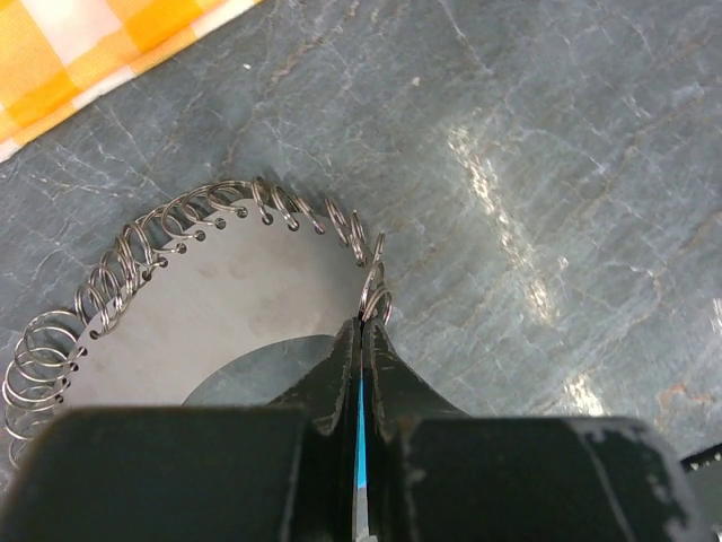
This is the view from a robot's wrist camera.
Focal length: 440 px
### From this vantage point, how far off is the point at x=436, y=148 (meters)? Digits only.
0.172

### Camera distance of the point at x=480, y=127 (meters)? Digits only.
0.171

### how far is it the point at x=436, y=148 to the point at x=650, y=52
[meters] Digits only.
0.089

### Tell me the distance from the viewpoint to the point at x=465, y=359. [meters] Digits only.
0.196

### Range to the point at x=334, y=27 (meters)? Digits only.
0.159

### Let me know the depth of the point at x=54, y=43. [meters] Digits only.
0.150

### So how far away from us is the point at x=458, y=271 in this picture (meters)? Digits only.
0.186

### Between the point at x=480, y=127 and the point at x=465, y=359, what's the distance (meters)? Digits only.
0.098

